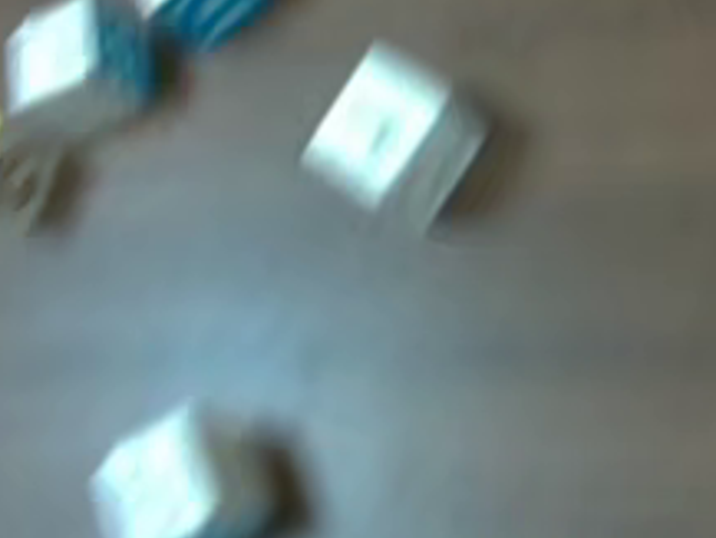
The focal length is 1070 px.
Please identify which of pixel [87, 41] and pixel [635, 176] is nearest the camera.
Pixel [635, 176].

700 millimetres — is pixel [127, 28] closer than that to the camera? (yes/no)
Yes.

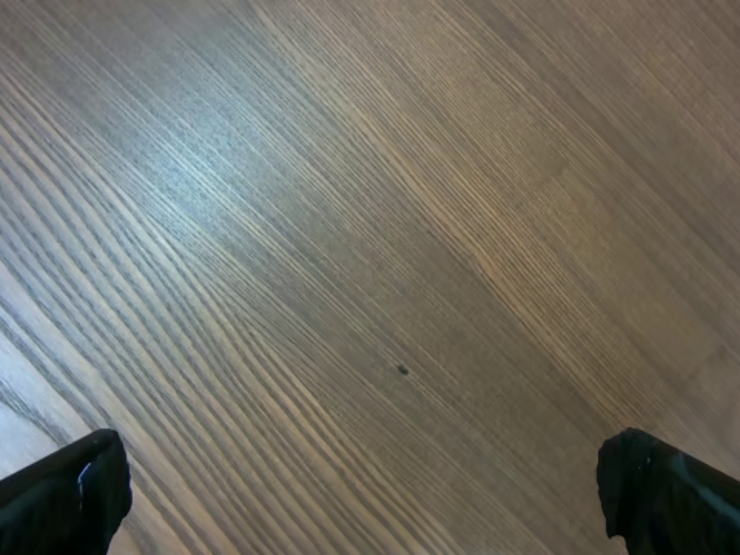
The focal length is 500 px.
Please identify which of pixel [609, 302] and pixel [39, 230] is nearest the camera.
Pixel [39, 230].

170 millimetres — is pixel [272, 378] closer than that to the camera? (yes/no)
No.

